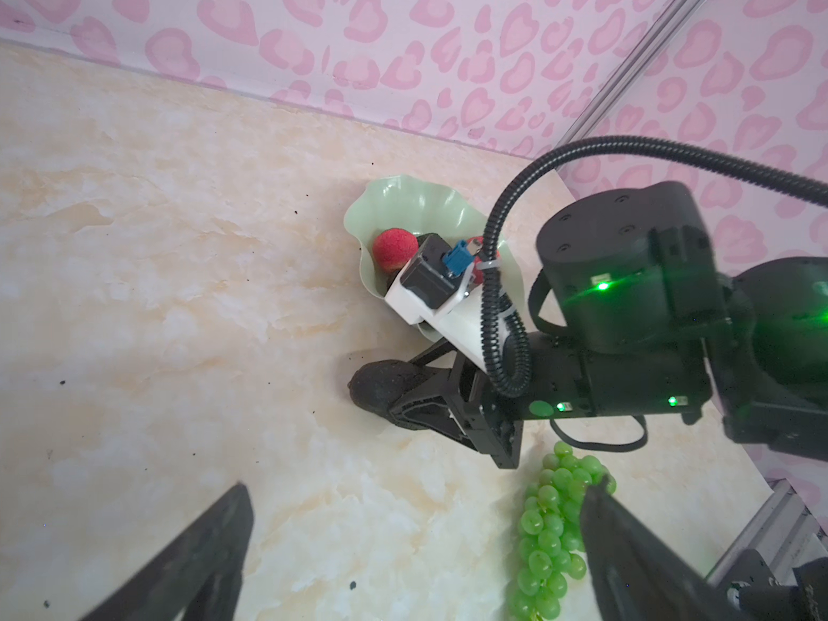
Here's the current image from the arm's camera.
- the red fruit located at x=396, y=245 forward separation from the fingertips along the tool axis: 31.9 cm
- the red fruit located at x=396, y=245 left or right of hand: left
- the pale green fruit bowl located at x=407, y=203 separation from fingertips: 40.1 cm
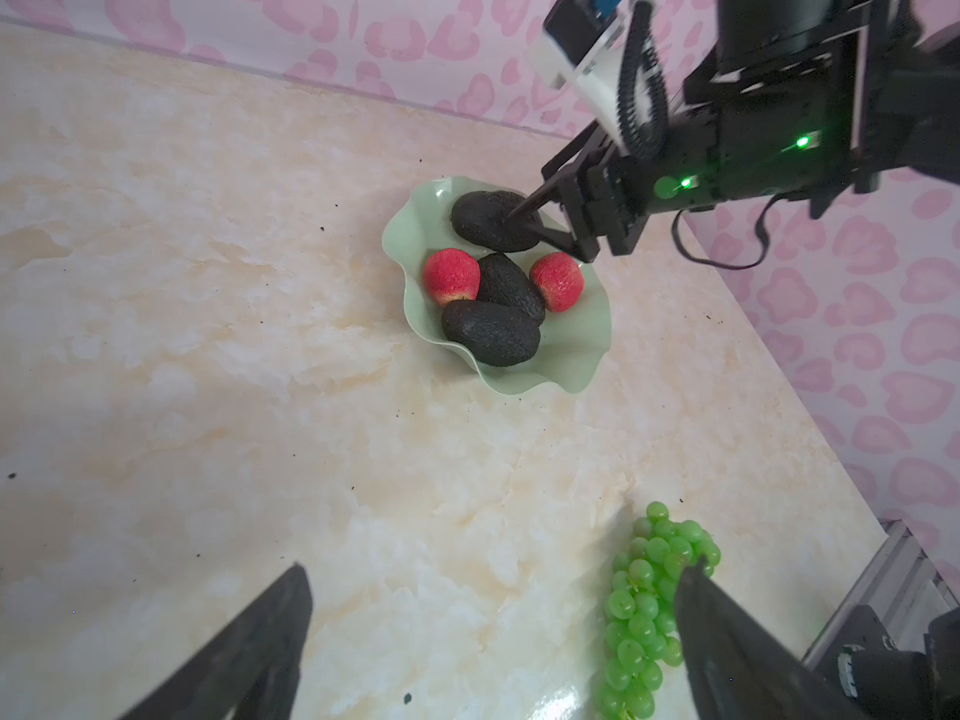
- the pale green fruit bowl located at x=418, y=231 forward separation from the fingertips along the tool axis: 30.6 cm
- the pale green fruit bowl located at x=418, y=231 left or right of hand: left
- the dark avocado located at x=498, y=333 separation from fingertips: 26.9 cm
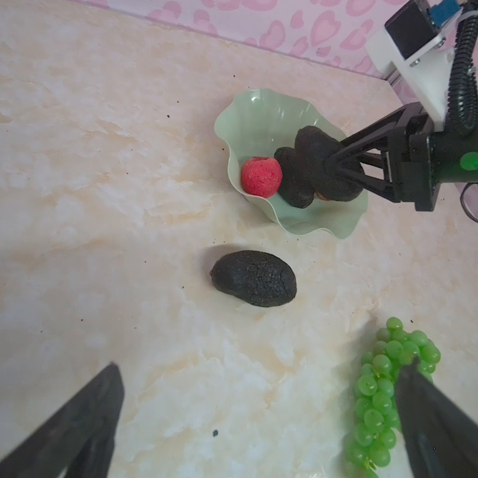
- the pale green fruit bowl located at x=257, y=125 forward separation from the fingertips along the tool axis: 38.1 cm
- the dark avocado located at x=251, y=274 separation from fingertips: 20.1 cm
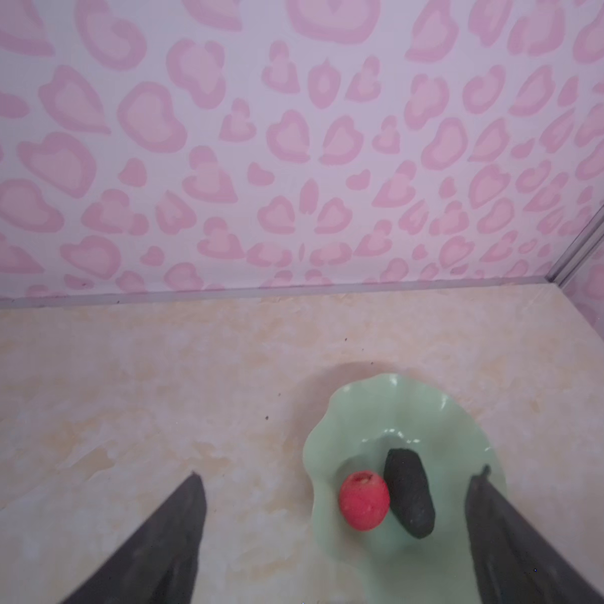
- the small red fake fruit located at x=363, y=494 forward separation from the fingertips along the tool axis: 16.8 cm
- the dark avocado located at x=410, y=502 separation from fingertips: 31.9 cm
